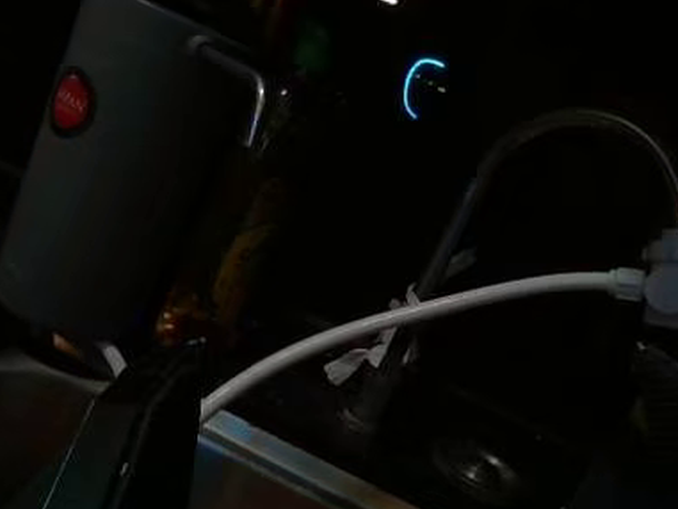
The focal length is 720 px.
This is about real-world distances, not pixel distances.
From the point at 73,230 to the point at 191,289 it is 3.9 inches.
The point at 191,289 has a depth from the camera of 21.7 inches.
The distance between the lens and the point at 324,493 is 20.3 inches.
When the point at 460,390 and the point at 77,250 are compared by distance to the camera, the closer is the point at 77,250.
From the lens, the point at 52,150 is about 19.3 inches away.
